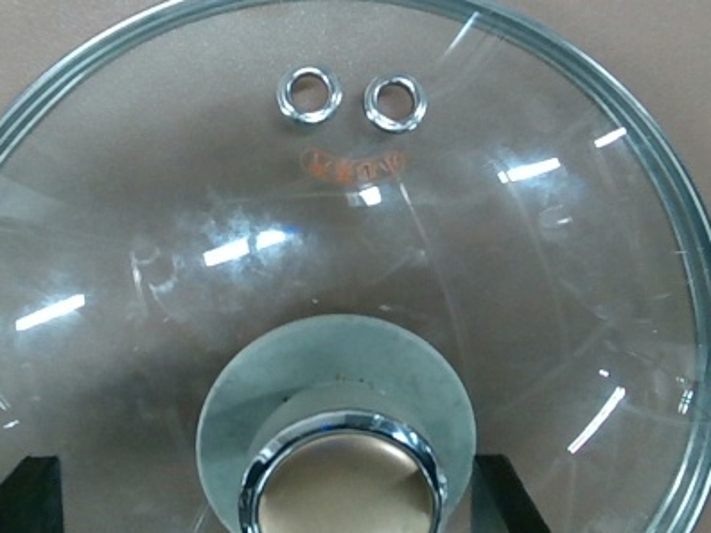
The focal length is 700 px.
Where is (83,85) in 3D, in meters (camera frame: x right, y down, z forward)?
(-0.074, -0.049, 0.181)

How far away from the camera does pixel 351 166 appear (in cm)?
19.5

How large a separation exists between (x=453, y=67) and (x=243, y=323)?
94mm

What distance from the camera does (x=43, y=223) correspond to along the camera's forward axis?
189 millimetres

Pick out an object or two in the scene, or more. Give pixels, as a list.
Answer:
- clear glass lid [90,237]

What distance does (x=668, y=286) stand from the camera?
215mm

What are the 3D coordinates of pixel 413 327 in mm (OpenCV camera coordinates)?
(17, 18, 209)

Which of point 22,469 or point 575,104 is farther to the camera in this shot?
point 575,104

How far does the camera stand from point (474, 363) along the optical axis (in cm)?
21.4

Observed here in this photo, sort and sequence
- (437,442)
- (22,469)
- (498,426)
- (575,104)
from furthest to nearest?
(498,426) > (575,104) > (437,442) > (22,469)

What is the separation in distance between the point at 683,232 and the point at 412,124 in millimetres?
87

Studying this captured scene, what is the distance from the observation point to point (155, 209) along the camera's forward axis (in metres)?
0.19

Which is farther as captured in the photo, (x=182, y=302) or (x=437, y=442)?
(x=182, y=302)

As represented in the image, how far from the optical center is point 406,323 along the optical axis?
8.21 inches

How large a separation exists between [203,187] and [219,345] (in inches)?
1.83

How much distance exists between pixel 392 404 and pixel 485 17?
10.7cm

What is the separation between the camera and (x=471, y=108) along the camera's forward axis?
19.5 centimetres

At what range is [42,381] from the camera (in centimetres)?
20.0
